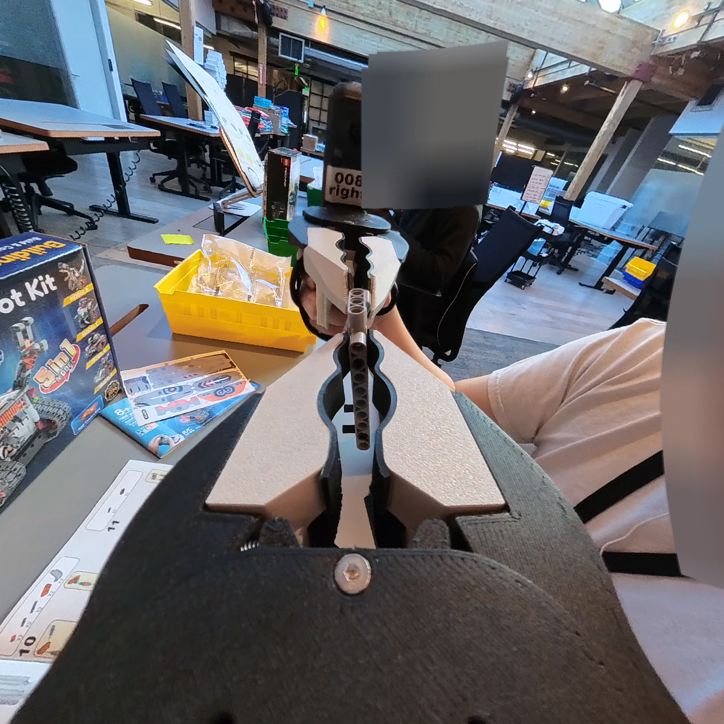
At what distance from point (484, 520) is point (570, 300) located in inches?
188.90

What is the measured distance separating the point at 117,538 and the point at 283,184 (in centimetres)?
108.5

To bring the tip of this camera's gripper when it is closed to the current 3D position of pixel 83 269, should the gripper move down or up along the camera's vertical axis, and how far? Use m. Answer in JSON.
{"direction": "up", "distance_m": 0.091}

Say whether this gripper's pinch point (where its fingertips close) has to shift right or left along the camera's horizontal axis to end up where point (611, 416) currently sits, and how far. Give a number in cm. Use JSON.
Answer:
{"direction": "right", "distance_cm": 25.0}

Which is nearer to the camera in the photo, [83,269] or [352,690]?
[352,690]

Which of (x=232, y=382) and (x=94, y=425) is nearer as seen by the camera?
(x=94, y=425)

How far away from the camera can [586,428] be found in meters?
0.320

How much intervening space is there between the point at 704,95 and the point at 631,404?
26.076 feet

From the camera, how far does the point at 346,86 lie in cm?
20.8

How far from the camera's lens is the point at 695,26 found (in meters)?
3.989

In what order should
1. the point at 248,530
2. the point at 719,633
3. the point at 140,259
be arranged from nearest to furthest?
1. the point at 248,530
2. the point at 719,633
3. the point at 140,259

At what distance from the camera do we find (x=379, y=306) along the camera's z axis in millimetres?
167

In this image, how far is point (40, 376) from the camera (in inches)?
12.54

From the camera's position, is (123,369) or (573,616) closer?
(573,616)

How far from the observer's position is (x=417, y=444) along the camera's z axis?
0.078 m

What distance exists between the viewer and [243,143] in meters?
1.215

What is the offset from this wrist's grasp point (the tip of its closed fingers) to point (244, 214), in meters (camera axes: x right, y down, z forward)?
(-0.491, -0.601, 1.113)

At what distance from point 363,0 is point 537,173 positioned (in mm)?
4558

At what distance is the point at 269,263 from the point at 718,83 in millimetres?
7865

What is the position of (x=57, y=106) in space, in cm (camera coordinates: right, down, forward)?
(-234.0, -196.1, 233.1)

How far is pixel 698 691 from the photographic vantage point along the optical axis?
201mm

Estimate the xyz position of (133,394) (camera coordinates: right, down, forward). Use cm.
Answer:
(-34.7, 4.9, 46.1)

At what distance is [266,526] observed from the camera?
2.37 inches

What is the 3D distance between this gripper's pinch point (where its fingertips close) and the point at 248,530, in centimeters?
10.6

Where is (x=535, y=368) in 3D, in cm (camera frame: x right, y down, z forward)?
(21.9, 0.8, 38.4)

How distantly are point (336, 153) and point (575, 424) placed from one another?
355mm

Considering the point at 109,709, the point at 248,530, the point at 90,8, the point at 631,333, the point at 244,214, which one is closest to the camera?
the point at 109,709
